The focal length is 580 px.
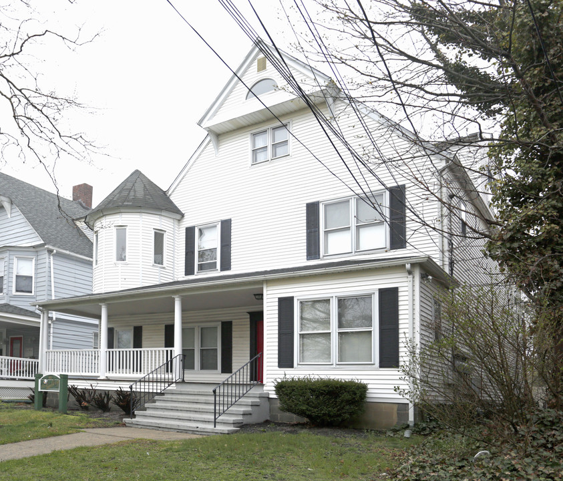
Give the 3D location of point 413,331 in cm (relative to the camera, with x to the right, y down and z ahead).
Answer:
(268, 184, 1186)

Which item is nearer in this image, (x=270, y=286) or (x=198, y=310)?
(x=270, y=286)

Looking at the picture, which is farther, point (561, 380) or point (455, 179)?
point (455, 179)

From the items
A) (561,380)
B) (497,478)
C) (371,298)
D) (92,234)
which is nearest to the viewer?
(497,478)

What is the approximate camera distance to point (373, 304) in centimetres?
1241

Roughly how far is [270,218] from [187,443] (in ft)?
27.3

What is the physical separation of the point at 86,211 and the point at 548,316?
81.3ft

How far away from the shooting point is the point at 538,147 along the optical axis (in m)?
10.4

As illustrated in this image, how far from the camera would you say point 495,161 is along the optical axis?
11.3 m

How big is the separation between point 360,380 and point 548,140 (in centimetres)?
595

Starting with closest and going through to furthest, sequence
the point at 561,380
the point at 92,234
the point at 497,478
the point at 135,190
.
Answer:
1. the point at 497,478
2. the point at 561,380
3. the point at 135,190
4. the point at 92,234

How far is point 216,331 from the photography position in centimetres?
1781

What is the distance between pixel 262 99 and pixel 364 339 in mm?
8154

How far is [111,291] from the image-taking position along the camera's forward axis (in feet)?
58.8

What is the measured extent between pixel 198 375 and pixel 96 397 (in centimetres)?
321

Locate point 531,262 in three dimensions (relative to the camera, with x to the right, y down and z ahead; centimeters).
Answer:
(438, 39, 1022)

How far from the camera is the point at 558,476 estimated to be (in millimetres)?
6496

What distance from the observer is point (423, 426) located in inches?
438

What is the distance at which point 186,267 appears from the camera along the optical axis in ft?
60.0

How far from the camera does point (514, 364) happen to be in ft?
25.8

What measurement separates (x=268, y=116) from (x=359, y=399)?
9170 millimetres

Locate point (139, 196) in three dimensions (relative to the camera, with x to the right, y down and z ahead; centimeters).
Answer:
(-457, -143, 1870)

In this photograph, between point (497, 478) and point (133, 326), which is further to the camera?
point (133, 326)
